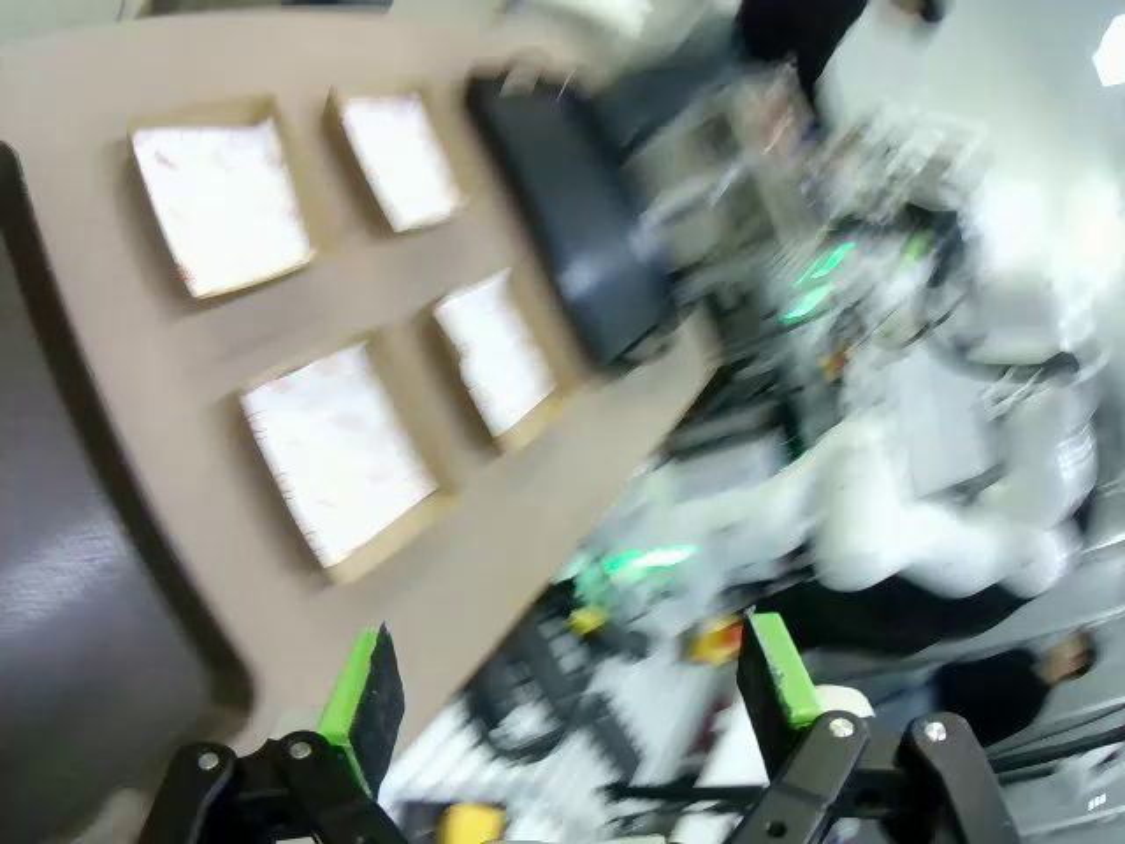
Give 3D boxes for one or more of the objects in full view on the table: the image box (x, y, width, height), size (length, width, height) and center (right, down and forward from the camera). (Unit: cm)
small cardboard box: [422, 271, 148, 179]; [15.4, 13.3, 2.0]; [-5.3, -5.8, 58.7] cm

